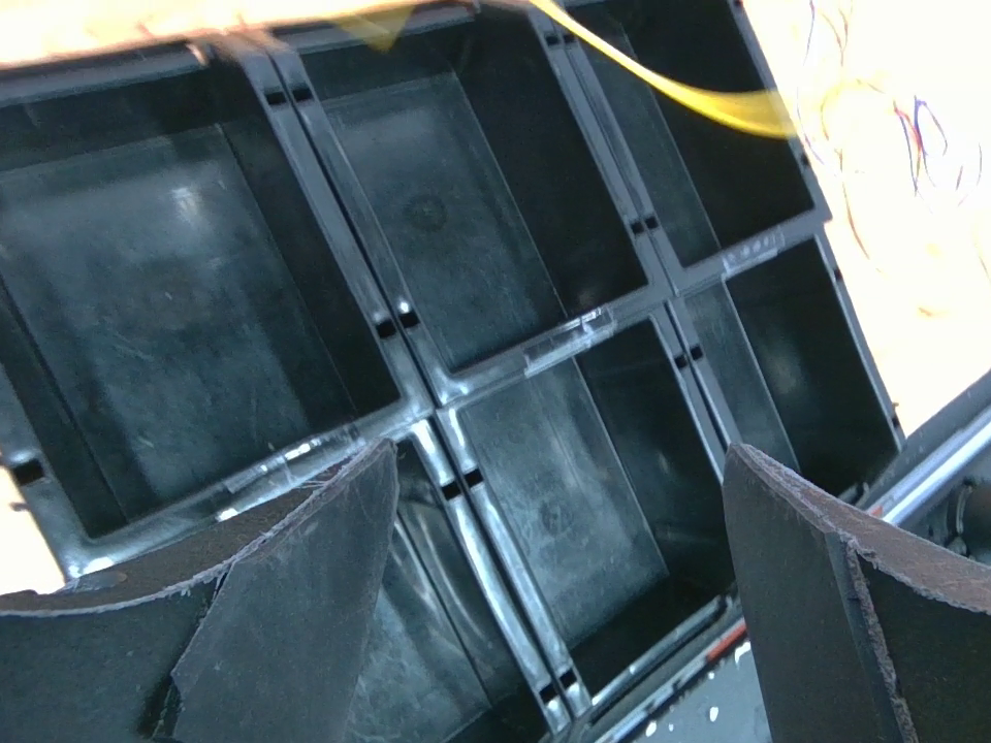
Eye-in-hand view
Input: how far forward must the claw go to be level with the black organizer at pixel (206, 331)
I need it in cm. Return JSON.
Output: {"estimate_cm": 11.3}
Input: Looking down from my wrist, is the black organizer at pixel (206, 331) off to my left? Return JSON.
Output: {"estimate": true}
